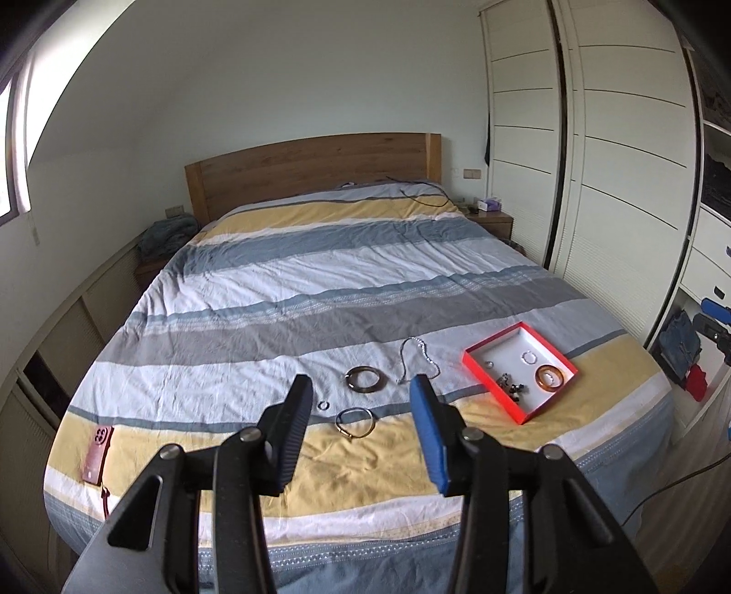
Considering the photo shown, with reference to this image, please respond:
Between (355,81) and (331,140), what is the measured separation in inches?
19.17

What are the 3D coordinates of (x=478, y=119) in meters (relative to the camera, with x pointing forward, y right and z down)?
(1.726, 0.934, -1.508)

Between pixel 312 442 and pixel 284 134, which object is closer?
pixel 312 442

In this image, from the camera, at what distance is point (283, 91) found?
141.9 centimetres

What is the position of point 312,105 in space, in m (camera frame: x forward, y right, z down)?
(1.517, -0.335, -1.365)

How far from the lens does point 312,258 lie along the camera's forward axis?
1.07 m

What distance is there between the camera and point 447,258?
3.358 ft

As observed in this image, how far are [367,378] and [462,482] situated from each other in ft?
1.69

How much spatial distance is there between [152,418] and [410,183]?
1848 mm

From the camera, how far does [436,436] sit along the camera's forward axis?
77mm

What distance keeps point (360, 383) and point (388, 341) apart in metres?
0.14

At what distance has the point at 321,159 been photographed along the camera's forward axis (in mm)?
1700

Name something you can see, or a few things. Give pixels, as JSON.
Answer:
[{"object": "thin dark bracelet", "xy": [355, 421]}, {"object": "brown bangle", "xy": [364, 378]}, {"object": "tiny ring", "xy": [323, 405]}, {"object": "reddish phone case", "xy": [97, 453]}, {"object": "amber bangle", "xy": [553, 376]}, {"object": "silver chain", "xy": [418, 359]}]

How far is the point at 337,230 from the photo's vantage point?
1.34m

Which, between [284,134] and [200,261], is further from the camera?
[284,134]

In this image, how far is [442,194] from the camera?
5.411ft

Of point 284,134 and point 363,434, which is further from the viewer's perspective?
point 284,134

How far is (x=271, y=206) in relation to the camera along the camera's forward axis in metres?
1.52
